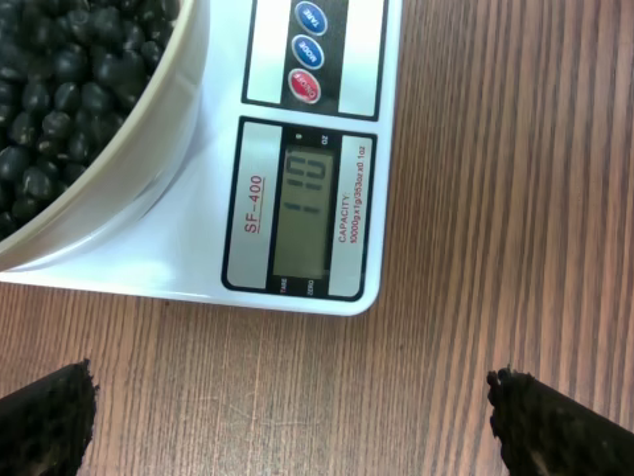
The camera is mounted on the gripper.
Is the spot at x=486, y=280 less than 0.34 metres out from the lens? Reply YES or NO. YES
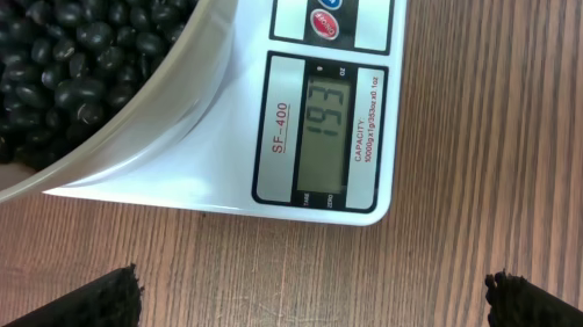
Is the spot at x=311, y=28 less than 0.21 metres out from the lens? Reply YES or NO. YES
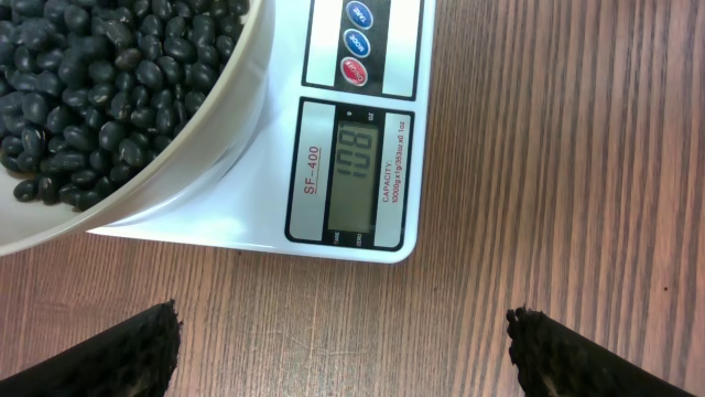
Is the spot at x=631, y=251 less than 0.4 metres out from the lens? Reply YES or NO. YES
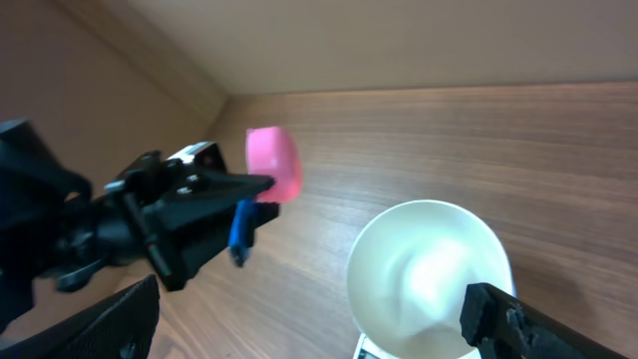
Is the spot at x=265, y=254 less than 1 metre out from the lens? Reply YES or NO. YES
